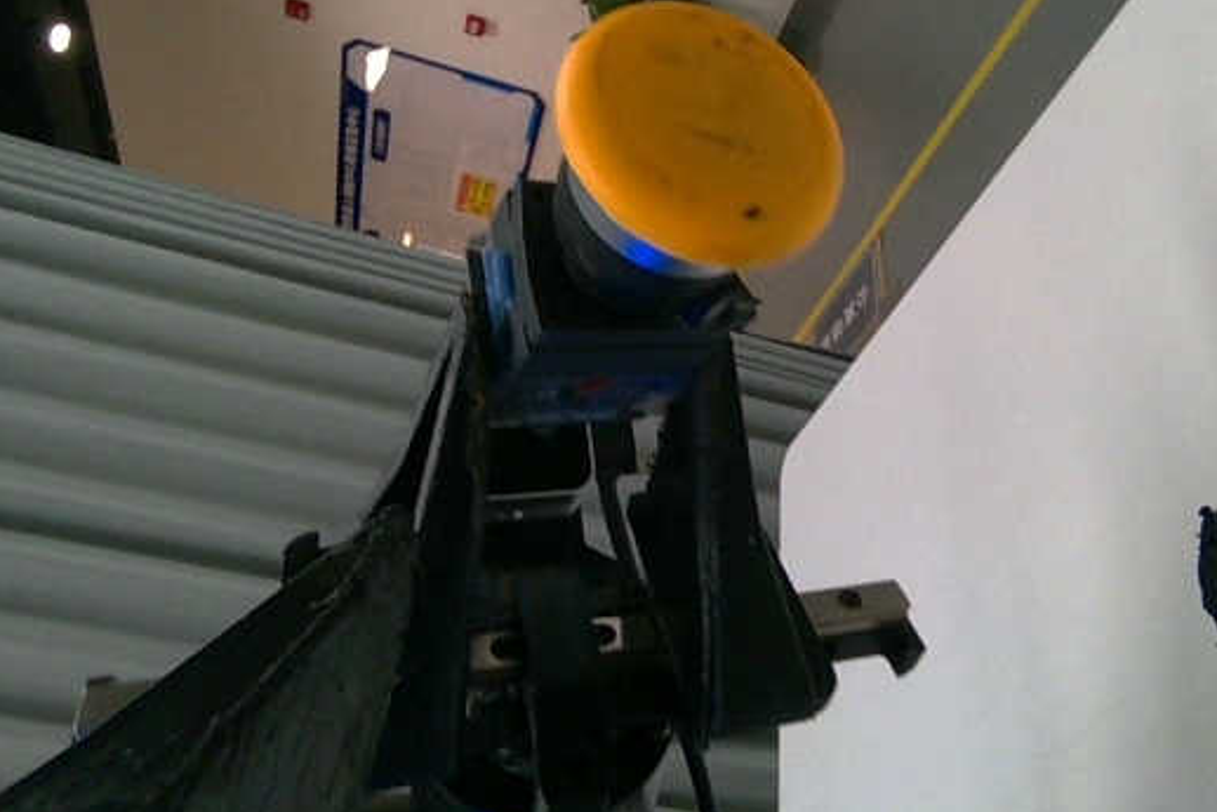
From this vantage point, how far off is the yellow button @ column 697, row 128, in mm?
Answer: 110 mm
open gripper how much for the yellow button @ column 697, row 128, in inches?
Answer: 1.4 in
